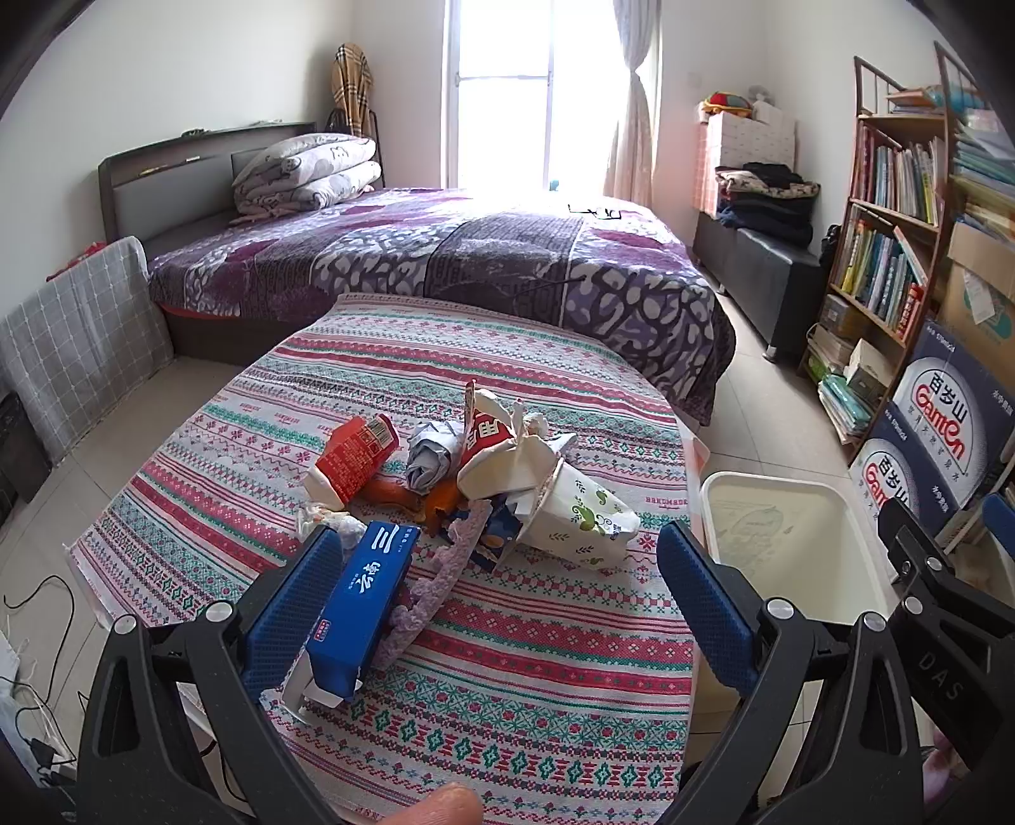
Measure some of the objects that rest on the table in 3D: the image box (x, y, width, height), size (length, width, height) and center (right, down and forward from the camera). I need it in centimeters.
white paper cup: [517, 459, 123, 110]; [7.6, 6.6, 5.4]; [5.8, 8.8, 28.4] cm

